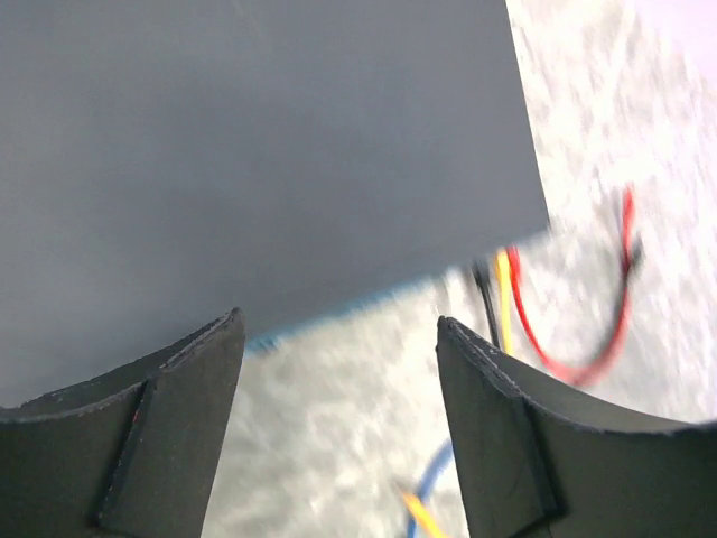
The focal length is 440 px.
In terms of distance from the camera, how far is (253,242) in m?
0.266

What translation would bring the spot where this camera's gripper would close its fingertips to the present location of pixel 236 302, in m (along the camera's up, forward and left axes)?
(0.000, 0.111, 0.065)

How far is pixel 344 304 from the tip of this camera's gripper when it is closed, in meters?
0.148

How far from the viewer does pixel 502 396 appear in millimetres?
83

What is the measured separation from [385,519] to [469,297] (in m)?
0.206

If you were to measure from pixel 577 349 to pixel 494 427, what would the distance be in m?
0.472

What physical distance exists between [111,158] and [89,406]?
7.72 inches

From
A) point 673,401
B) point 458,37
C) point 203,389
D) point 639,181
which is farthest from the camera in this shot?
point 673,401

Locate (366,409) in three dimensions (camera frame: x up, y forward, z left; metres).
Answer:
(-0.112, 0.355, -0.008)

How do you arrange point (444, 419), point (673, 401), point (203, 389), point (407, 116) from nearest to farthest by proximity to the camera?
point (203, 389) → point (407, 116) → point (444, 419) → point (673, 401)

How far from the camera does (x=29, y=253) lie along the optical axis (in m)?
0.210

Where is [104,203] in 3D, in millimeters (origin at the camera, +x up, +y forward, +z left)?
(36, 226, 131)

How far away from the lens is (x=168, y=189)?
242 mm

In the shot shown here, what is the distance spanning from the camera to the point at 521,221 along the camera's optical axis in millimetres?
389

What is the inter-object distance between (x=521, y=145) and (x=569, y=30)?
22.1 centimetres

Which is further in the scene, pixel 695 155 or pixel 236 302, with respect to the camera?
pixel 695 155

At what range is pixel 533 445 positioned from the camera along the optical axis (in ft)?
0.226

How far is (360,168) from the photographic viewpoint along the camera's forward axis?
0.305 metres

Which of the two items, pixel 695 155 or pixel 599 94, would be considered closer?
pixel 599 94

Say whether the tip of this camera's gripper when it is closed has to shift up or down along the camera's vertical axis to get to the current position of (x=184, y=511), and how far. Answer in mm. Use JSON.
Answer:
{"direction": "down", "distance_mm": 38}

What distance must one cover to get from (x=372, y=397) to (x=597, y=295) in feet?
1.079

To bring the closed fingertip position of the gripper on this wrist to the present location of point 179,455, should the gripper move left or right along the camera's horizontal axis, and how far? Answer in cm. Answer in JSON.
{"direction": "left", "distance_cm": 3.4}

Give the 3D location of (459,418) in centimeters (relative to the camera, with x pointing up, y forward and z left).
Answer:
(-4.0, 11.9, -2.8)

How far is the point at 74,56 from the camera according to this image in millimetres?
220

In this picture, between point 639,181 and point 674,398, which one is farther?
point 674,398

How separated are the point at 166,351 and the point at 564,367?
47.9 cm

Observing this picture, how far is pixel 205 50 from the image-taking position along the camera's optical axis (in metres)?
0.252
